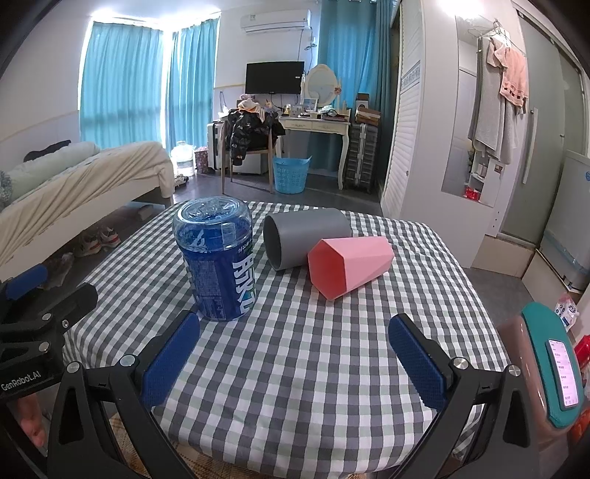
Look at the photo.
<question>depth from camera for the point at (384, 138)</question>
<answer>202.7 cm.</answer>
<question>The point at (467, 202) or the point at (408, 228): which one is nearer the camera?</question>
<answer>The point at (408, 228).</answer>
<question>Estimate the distance that separates the point at (186, 279) and the point at (384, 138).</question>
<answer>237.1 cm.</answer>
